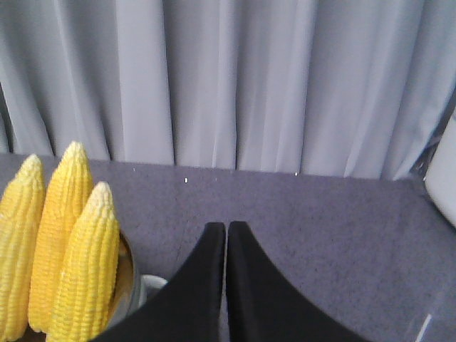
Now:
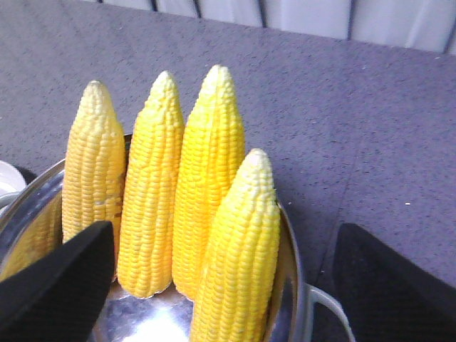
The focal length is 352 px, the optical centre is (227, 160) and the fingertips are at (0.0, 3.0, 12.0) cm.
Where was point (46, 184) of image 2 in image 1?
out of view
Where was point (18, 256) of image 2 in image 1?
out of view
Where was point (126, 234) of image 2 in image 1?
out of view
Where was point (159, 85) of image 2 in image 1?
[29, 161]
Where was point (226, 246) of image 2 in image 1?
[79, 244]
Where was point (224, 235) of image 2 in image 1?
[78, 237]
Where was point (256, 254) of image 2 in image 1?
[102, 246]
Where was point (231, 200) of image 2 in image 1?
[84, 214]
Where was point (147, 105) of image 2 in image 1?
[18, 175]
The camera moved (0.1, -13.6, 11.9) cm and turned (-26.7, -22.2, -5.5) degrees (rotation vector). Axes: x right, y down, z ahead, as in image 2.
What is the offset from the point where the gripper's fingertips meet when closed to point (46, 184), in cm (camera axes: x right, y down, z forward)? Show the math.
Same point in image 1: out of view, so can't triangulate
Depth by eye: about 29.6 cm
Right of the camera = (x - centre x) * depth / focal length = (46 - 227) * 29.6 / 352 = -15.2 cm
Down from the camera = (y - centre y) * depth / focal length = (184 - 160) * 29.6 / 352 = 2.0 cm
Offset = (right, down, depth) - fingertips = (-15.2, 2.0, 29.6) - (0.0, 3.0, 12.0) = (-15.2, -1.0, 17.6) cm
Would the fingertips close on that exact spot? no
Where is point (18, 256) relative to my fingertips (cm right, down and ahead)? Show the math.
Same point in image 1: out of view, so can't triangulate
Depth by eye: about 28.0 cm
Right of the camera = (x - centre x) * depth / focal length = (18 - 227) * 28.0 / 352 = -16.6 cm
Down from the camera = (y - centre y) * depth / focal length = (256 - 160) * 28.0 / 352 = 7.6 cm
Offset = (right, down, depth) - fingertips = (-16.6, 7.6, 28.0) - (0.0, 3.0, 12.0) = (-16.6, 4.6, 16.0) cm
Would the fingertips close on that exact spot? no
